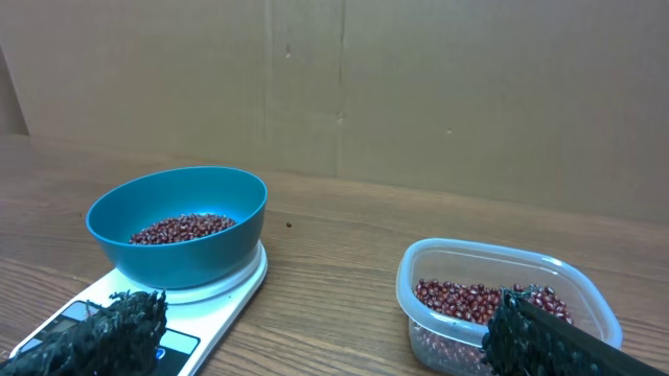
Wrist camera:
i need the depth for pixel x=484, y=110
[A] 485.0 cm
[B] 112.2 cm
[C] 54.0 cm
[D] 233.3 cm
C

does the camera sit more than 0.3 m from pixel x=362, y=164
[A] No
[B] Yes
B

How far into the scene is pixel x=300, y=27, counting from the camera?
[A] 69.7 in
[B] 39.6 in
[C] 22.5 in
C

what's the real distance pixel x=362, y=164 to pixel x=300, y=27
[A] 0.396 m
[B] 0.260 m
B

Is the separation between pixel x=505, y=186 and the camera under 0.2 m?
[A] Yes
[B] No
B

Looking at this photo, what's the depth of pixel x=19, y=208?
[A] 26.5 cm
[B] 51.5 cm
B

